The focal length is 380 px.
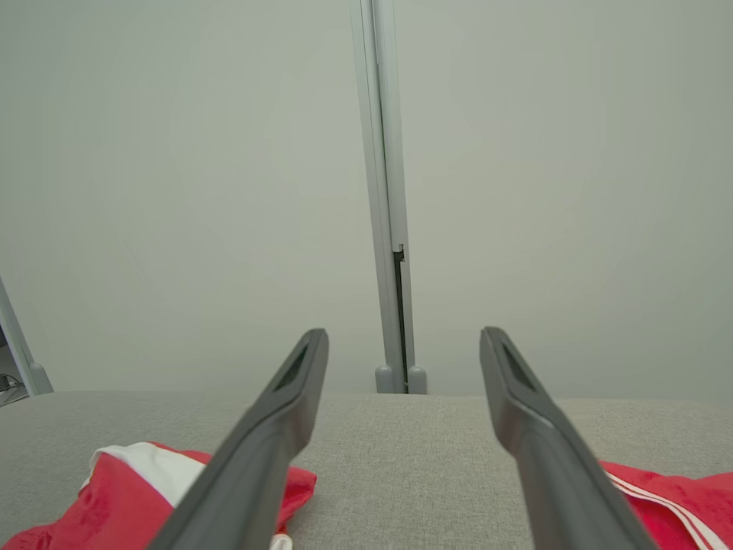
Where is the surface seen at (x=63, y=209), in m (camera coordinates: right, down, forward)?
(-0.660, -0.141, 0.877)

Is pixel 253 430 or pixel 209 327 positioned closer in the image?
pixel 253 430

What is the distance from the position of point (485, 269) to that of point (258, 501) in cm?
66.8

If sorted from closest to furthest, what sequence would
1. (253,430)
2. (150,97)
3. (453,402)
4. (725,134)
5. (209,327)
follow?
1. (253,430)
2. (453,402)
3. (725,134)
4. (150,97)
5. (209,327)

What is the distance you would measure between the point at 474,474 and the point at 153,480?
0.772ft

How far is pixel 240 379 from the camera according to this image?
0.883m

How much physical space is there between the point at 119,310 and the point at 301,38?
0.712m

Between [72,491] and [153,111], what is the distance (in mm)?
677

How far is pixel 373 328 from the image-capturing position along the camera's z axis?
30.37 inches

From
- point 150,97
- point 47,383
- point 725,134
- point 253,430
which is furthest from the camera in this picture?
point 47,383

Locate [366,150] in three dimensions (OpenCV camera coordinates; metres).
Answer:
(0.003, -0.218, 0.688)

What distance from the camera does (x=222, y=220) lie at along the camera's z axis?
2.594ft

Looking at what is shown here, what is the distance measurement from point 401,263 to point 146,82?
1.918 ft

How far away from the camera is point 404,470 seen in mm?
314

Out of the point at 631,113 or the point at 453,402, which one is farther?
the point at 631,113

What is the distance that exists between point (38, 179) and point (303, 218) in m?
0.612

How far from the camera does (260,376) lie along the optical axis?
0.867 meters

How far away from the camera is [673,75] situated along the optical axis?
540 mm

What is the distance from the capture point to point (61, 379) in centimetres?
102.4

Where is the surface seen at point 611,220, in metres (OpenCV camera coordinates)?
(0.414, -0.093, 0.608)

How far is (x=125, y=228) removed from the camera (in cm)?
85.0

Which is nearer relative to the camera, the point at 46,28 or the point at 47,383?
the point at 46,28

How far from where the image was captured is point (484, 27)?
1.951 ft
